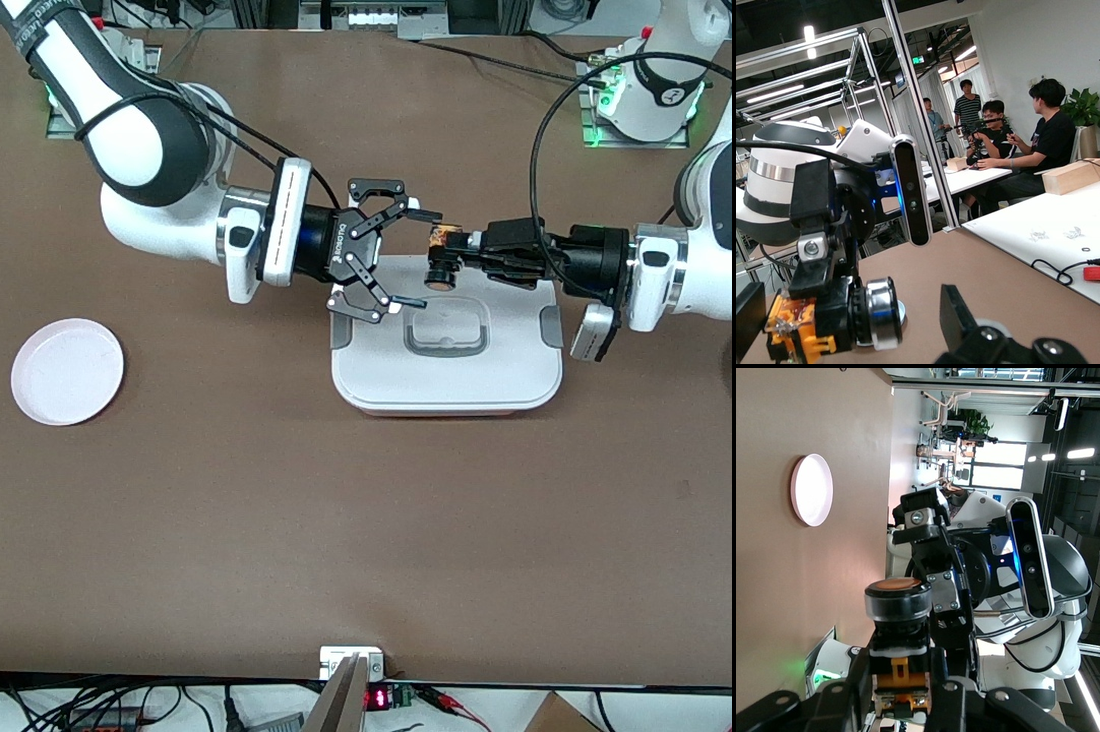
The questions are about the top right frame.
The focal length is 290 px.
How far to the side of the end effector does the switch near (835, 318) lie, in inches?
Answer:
left by 0.5 in
